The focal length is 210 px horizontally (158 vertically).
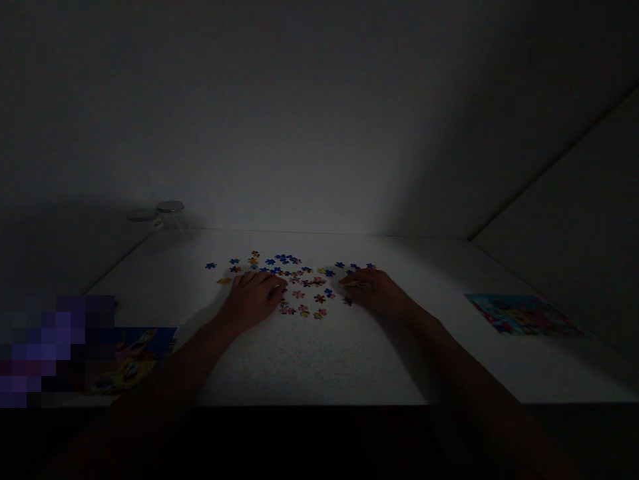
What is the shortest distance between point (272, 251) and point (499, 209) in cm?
56.7

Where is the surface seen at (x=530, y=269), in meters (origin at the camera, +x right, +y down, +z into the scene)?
(0.659, 0.124, 0.759)

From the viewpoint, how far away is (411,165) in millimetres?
506

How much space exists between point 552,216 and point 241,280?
98.4cm

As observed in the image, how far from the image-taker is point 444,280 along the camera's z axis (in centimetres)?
50.7

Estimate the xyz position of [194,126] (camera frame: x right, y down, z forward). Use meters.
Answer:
(-0.280, -0.338, 0.430)

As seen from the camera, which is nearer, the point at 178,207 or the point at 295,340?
the point at 295,340

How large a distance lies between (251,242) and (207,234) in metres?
0.113

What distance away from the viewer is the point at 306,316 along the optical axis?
362 millimetres

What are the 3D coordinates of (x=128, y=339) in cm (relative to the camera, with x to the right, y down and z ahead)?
(-28.8, 19.9, 27.8)

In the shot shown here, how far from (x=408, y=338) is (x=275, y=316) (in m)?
0.206

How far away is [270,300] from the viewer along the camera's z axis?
0.334 m

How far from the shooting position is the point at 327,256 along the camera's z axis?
50.3cm

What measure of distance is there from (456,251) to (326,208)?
368mm

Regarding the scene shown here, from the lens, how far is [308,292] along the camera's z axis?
1.336 ft

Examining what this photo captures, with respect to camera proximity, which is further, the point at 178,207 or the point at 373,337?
the point at 178,207

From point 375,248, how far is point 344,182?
8.75 inches

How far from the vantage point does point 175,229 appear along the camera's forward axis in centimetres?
46.8

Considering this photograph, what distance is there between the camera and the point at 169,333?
0.291 metres

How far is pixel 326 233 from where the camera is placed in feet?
1.687
